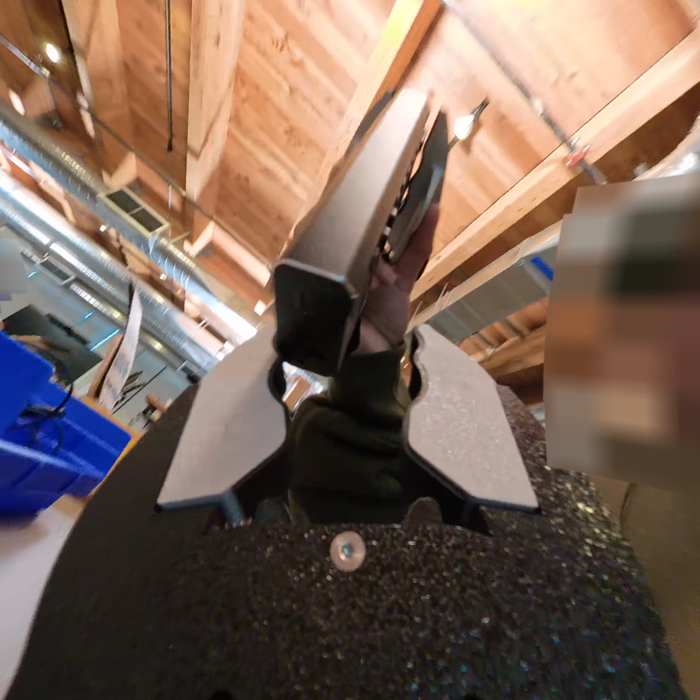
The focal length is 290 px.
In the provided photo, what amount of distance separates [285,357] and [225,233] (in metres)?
4.659

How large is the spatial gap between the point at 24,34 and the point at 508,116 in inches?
202.61

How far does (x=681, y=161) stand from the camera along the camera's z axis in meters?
1.228

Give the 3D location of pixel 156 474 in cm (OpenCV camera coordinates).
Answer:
(-4.3, 2.8, 6.5)

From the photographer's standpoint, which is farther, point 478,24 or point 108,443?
point 478,24

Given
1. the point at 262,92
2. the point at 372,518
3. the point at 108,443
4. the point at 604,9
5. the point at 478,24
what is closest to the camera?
the point at 372,518

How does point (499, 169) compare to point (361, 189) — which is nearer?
point (361, 189)

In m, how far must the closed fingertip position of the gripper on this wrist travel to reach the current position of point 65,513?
0.456

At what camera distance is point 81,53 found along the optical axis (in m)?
2.707

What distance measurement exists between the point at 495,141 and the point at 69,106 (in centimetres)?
518.8

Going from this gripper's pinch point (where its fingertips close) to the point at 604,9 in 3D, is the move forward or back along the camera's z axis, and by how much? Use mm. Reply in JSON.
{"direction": "forward", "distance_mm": 1383}

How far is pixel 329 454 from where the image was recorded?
20.9cm

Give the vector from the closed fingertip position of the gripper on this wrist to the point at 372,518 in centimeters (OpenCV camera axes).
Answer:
(1.6, 12.8, 6.1)

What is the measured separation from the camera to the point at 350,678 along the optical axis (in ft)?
0.122

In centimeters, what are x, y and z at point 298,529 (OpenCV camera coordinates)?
(-0.9, 3.2, 5.2)

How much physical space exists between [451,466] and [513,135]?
106.35 inches

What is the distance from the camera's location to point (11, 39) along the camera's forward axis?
10.412 ft

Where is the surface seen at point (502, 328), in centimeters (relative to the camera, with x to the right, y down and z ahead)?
(162.2, -23.0, 311.5)

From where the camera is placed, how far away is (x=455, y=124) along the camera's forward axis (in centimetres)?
207.1

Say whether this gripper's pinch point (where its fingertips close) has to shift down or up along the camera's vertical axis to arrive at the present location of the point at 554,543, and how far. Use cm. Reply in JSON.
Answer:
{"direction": "down", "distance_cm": 4.6}

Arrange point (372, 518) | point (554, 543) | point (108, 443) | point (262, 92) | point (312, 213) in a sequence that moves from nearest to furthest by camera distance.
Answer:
point (554, 543)
point (312, 213)
point (372, 518)
point (108, 443)
point (262, 92)

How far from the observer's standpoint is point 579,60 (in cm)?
167.9

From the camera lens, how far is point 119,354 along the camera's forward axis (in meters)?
1.003

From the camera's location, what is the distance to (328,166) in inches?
93.32

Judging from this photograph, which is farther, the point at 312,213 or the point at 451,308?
the point at 451,308

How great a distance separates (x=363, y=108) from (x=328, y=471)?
247.6 cm

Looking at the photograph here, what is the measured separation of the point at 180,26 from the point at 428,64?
2229 millimetres
